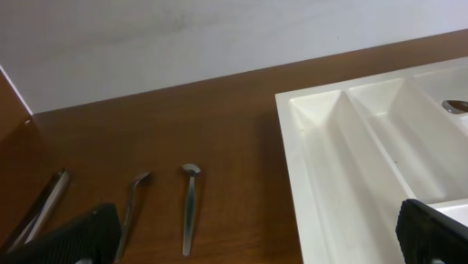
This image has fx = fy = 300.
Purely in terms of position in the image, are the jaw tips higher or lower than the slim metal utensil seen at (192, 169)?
lower
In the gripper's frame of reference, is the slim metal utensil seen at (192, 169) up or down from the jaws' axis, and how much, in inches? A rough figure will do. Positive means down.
7
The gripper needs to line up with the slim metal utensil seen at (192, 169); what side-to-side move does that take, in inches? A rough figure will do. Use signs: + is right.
-4
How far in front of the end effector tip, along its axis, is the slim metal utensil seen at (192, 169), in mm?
245
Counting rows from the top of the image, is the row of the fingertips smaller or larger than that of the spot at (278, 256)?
smaller
